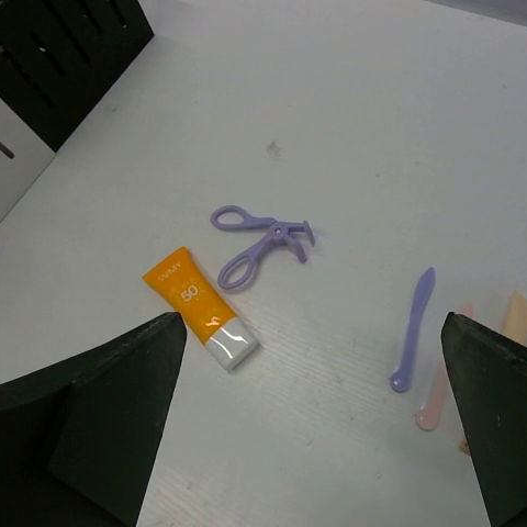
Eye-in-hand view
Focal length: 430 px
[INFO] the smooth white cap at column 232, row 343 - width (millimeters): 33
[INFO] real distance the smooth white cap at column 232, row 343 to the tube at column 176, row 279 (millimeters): 76
